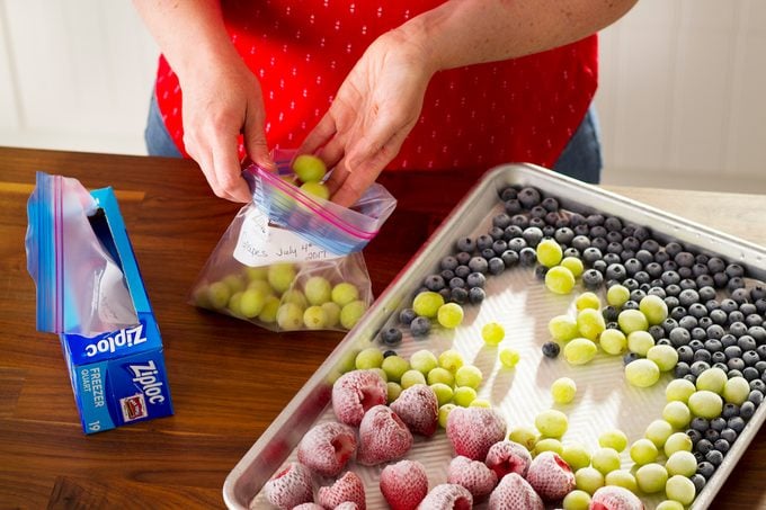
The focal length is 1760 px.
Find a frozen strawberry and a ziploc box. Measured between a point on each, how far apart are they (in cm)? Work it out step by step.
Frozen strawberry: at (382, 437), depth ≈ 126.3 cm
Ziploc box: at (123, 352), depth ≈ 126.4 cm
Difference in the image plane ≈ 19.6 cm
Depth difference = 126.4 − 126.3 = 0.1 cm
Straight-line distance = √(difference in the image plane² + depth difference²) = √(19.6² + 0.1²) = 19.6 cm
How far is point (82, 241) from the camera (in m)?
1.349
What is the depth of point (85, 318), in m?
1.268
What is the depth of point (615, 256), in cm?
142.8
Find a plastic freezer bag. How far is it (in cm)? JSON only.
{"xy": [293, 257], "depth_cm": 137.6}
